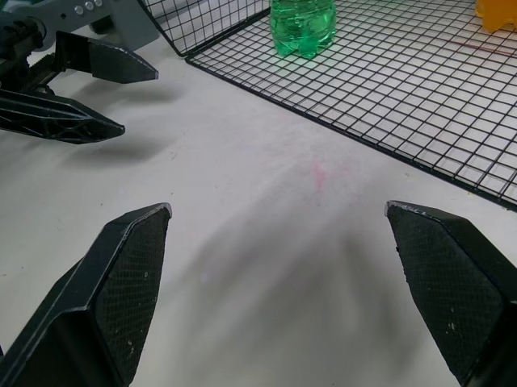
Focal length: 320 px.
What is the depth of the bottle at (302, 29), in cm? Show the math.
Physical size ≈ 5.9 cm
Opposite edges: (271, 29), (334, 29)
Size in pixels = 334 − 271 = 63 px
Depth = focal length × physical size / size in pixels = 320 × 5.9 / 63 = 30.0 cm
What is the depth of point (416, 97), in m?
0.233
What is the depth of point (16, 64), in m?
0.217
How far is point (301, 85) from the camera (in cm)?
27.0
